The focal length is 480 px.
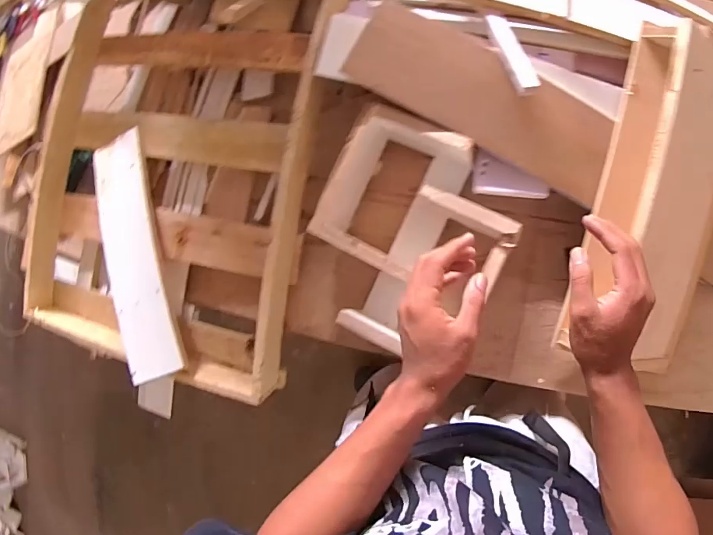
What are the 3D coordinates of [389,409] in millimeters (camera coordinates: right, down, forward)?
(28, 135, 440)

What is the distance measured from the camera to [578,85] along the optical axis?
0.58 metres

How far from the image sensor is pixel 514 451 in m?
0.48

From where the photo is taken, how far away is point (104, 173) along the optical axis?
0.80 metres

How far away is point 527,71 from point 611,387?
1.325 feet

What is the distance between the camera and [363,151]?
685 millimetres

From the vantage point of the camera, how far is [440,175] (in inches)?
28.00

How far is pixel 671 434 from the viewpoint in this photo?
1091 millimetres

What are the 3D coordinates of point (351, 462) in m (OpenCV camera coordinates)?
(-0.009, 0.178, 0.415)

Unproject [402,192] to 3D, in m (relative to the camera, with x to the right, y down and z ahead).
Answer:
(0.072, -0.119, 0.747)

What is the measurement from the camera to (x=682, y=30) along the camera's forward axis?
0.42 meters

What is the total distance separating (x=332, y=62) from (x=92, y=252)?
63.1 centimetres

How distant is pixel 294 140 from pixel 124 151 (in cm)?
35.9

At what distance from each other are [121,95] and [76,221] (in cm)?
28.5

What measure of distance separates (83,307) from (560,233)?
3.022 ft

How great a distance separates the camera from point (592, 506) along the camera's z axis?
39.1 cm

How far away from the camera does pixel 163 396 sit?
853mm
